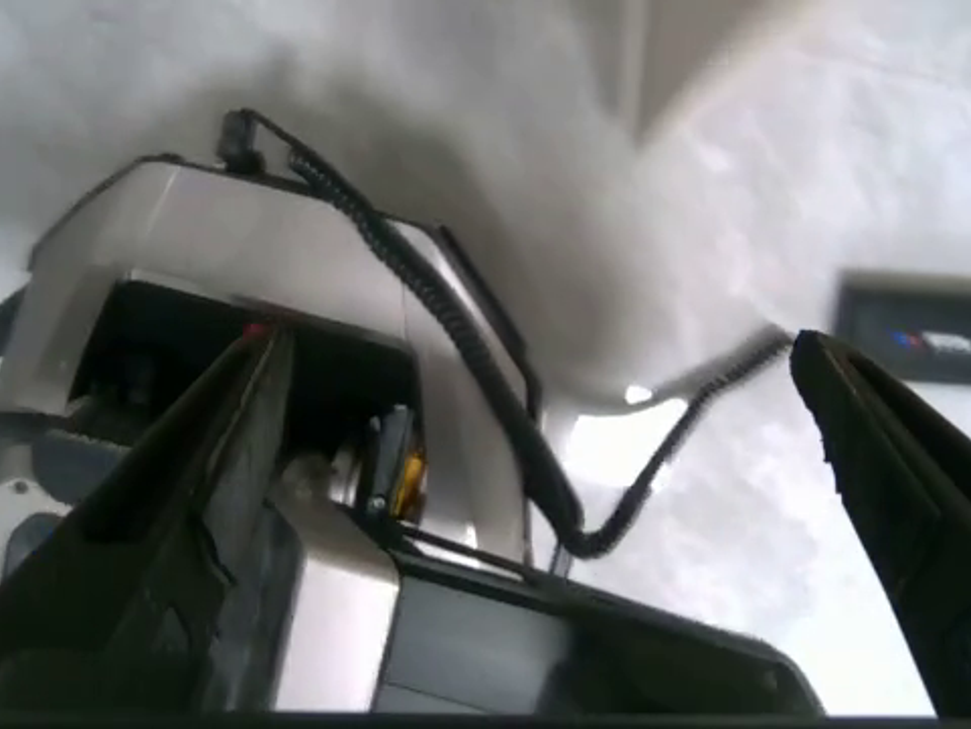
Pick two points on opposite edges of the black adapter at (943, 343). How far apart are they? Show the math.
True size ~ 11.0 cm
Opposite edges: (941, 381), (948, 278)
Apparent size = sqrt((948 - 941)**2 + (381 - 278)**2) = 103 px
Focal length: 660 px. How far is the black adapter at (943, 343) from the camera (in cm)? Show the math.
Distance from the camera = focal length * true size / apparent size = 660 * 11.0 / 103 = 70.5 cm
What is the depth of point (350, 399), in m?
0.525
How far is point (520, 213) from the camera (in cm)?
73.4
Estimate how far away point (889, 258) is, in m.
0.699
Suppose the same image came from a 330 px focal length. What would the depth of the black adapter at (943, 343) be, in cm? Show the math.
Distance from the camera = focal length * true size / apparent size = 330 * 11.0 / 103 = 35.2 cm
